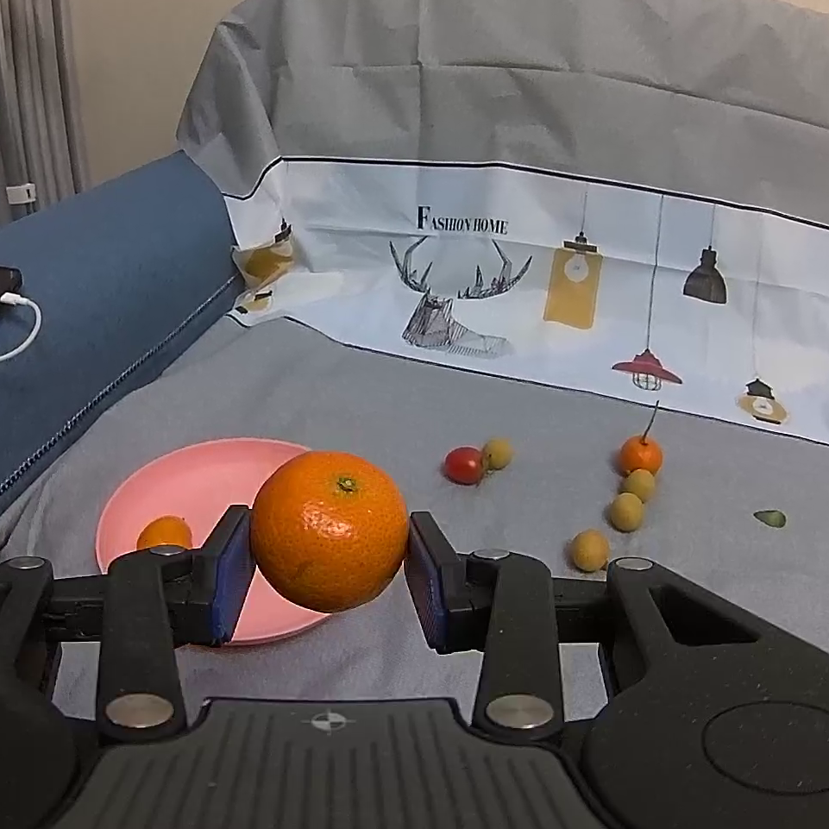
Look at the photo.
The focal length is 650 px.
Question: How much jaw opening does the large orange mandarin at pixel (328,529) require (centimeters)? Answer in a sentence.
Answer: To grasp the large orange mandarin at pixel (328,529), the gripper must open about 3.2 centimeters.

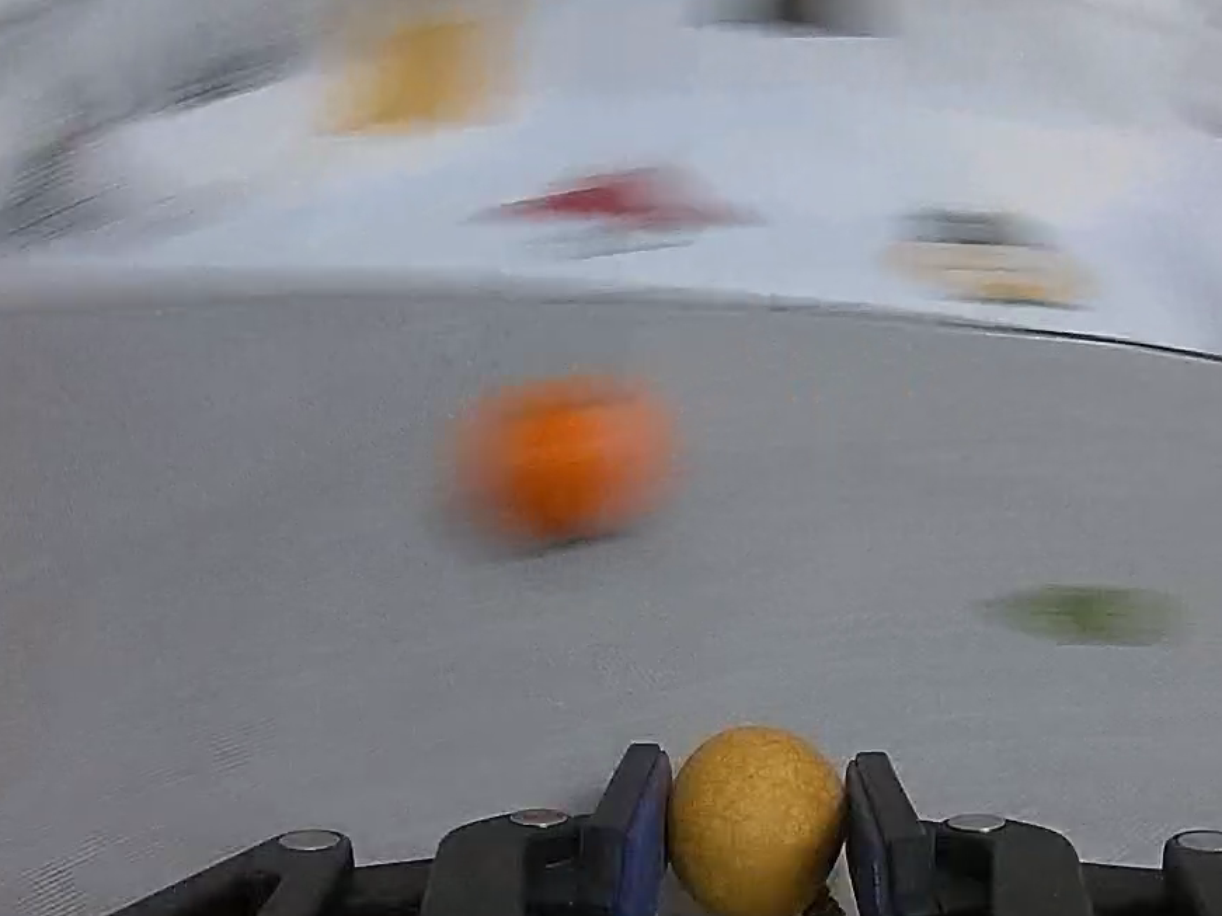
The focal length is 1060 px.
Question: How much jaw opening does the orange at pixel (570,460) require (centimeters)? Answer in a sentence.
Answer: To grasp the orange at pixel (570,460), the gripper must open about 3.7 centimeters.

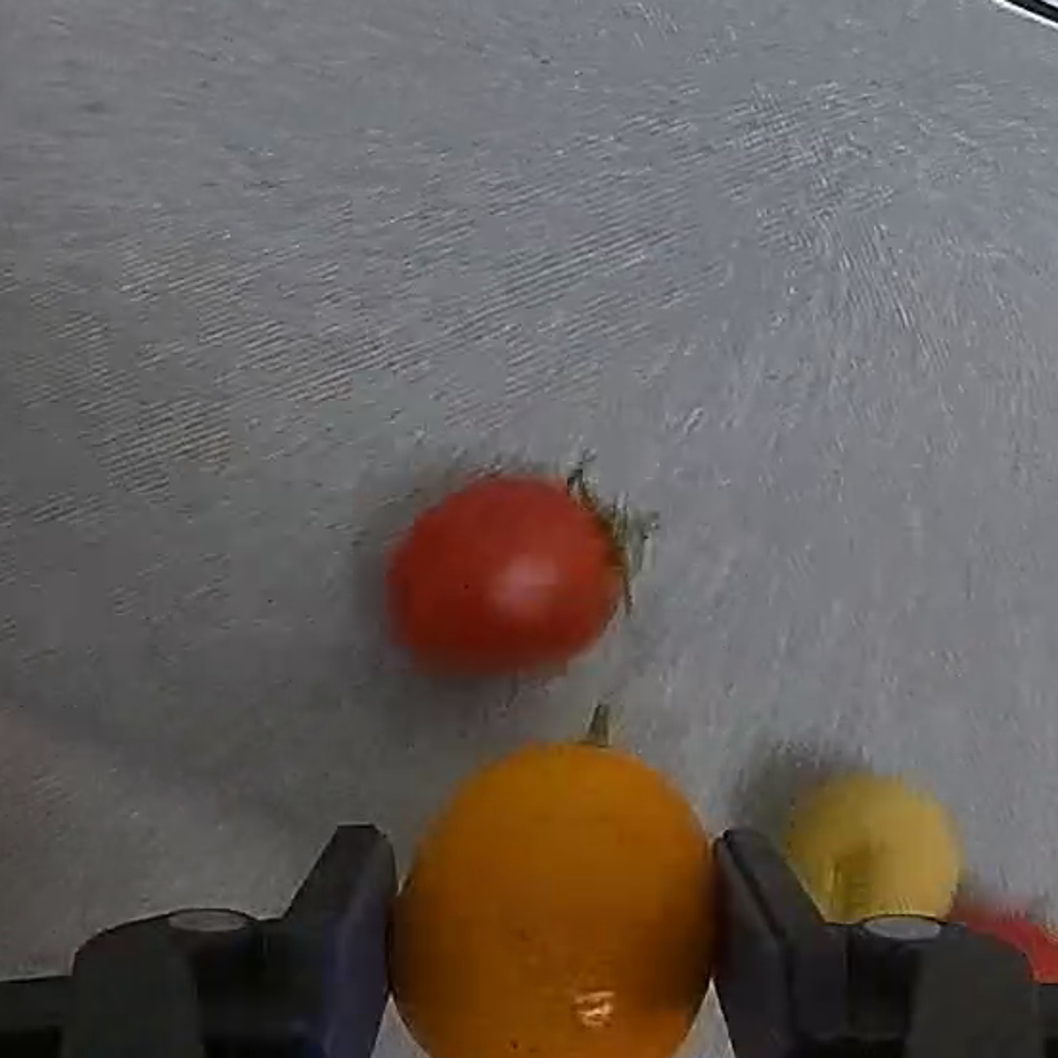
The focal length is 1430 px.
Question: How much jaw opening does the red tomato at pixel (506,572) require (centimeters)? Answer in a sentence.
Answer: To grasp the red tomato at pixel (506,572), the gripper must open about 3.5 centimeters.

